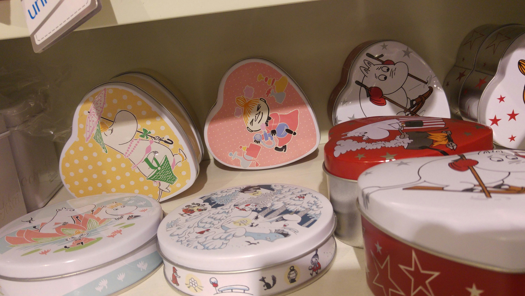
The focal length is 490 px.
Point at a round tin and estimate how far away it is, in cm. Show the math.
Position in the image: (249, 240)
Endpoints: (159, 252), (334, 228)
Size in pixels = √((334 − 159)² + (252 − 228)²) = 177 px
True size ≈ 14.0 cm
Depth = focal length × true size ÷ size in pixels = 490 × 14.0 ÷ 177 = 38.8 cm
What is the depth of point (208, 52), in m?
0.599
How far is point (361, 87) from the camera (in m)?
0.587
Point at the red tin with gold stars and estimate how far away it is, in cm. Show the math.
Position in the image: (388, 147)
Endpoints: (328, 184), (488, 127)
Size in pixels = √((488 − 328)² + (184 − 127)²) = 170 px
True size ≈ 14.5 cm
Depth = focal length × true size ÷ size in pixels = 490 × 14.5 ÷ 170 = 41.8 cm
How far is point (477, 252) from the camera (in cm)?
29.0
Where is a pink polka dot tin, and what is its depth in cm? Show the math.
Position in the image: (260, 118)
Endpoints: (220, 84), (305, 156)
Size in pixels = √((305 − 220)² + (156 − 84)²) = 111 px
True size ≈ 13.1 cm
Depth = focal length × true size ÷ size in pixels = 490 × 13.1 ÷ 111 = 57.8 cm
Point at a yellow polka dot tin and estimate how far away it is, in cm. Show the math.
Position in the image: (132, 139)
Endpoints: (60, 164), (193, 121)
Size in pixels = √((193 − 60)² + (164 − 121)²) = 140 px
True size ≈ 14.9 cm
Depth = focal length × true size ÷ size in pixels = 490 × 14.9 ÷ 140 = 52.1 cm
